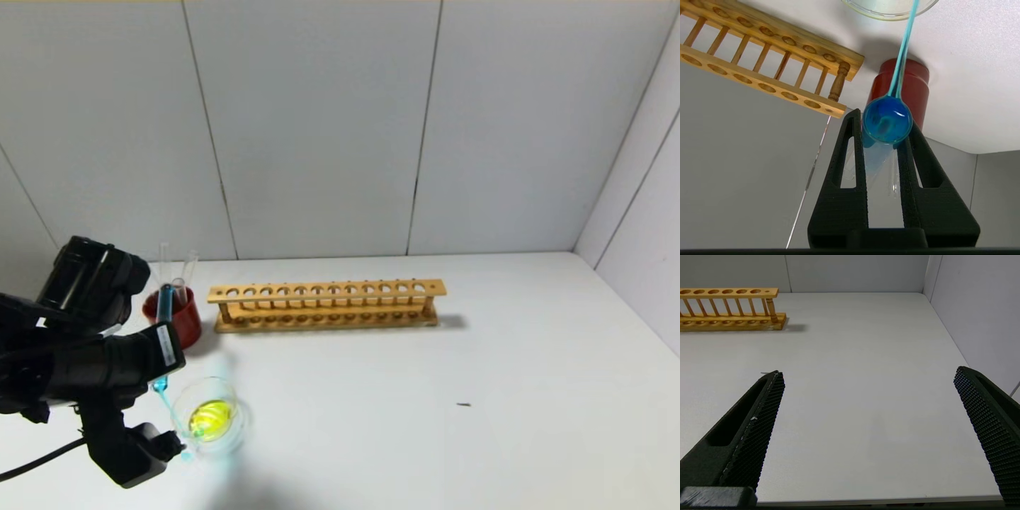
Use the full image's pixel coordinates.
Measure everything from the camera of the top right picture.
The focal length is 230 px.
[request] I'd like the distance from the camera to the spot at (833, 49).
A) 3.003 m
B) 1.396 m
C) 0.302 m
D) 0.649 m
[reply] C) 0.302 m
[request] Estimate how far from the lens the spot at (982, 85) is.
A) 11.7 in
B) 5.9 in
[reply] A) 11.7 in
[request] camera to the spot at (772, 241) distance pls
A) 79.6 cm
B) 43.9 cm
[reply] B) 43.9 cm
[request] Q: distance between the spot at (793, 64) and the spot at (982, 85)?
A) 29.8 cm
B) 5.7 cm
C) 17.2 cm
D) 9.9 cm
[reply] A) 29.8 cm
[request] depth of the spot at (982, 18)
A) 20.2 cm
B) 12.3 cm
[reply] A) 20.2 cm
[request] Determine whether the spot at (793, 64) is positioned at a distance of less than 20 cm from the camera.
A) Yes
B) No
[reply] B) No
